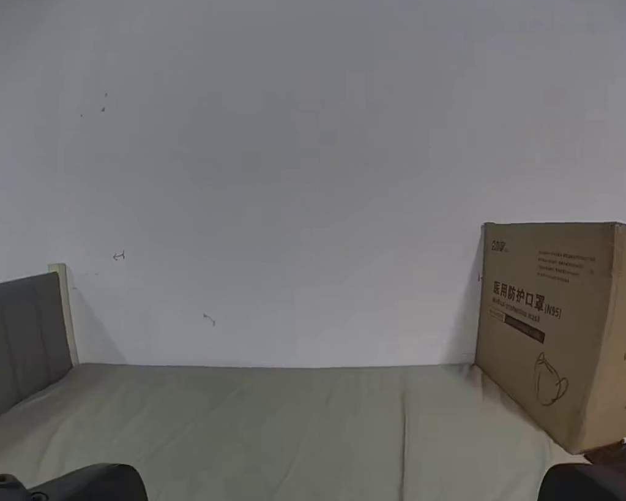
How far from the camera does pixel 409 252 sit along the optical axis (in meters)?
1.090

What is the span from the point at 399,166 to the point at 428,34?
1.685ft

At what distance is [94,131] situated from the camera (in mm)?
1103

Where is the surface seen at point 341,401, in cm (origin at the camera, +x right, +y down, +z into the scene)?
(7.1, 39.1, 84.3)

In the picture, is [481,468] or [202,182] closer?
[481,468]

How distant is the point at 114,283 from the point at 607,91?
6.689ft

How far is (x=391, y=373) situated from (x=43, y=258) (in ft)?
4.552

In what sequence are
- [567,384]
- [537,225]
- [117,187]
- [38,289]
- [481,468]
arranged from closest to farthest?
[481,468] < [567,384] < [537,225] < [38,289] < [117,187]

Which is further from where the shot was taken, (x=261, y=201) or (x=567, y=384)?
(x=261, y=201)

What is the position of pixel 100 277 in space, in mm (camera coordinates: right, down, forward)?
(-776, 73, 1124)

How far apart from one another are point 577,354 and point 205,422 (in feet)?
2.820

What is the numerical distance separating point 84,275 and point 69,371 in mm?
357

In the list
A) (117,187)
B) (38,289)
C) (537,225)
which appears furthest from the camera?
(117,187)

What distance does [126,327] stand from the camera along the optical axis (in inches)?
44.46

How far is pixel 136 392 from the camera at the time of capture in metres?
0.879

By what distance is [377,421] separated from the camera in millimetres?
736

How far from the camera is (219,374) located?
1.042 m

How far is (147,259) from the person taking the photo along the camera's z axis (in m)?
1.117

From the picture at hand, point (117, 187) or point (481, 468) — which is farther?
point (117, 187)

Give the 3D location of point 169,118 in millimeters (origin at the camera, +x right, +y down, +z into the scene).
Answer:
(-491, -463, 1093)

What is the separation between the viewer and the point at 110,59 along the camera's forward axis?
1.088m

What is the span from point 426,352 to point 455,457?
1.802 feet

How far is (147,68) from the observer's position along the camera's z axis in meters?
1.086
